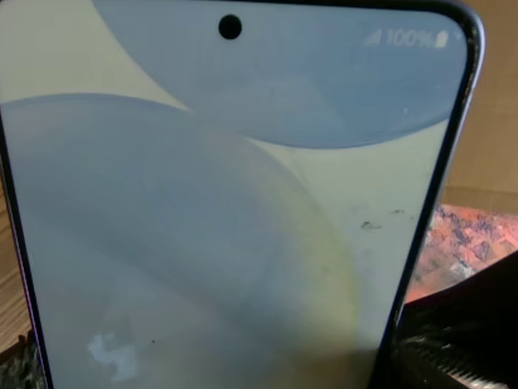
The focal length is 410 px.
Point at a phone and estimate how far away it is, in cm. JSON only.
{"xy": [228, 121], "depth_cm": 6.5}
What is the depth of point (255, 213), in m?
0.072
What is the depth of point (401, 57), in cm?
6.1
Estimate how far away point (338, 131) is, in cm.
6.6
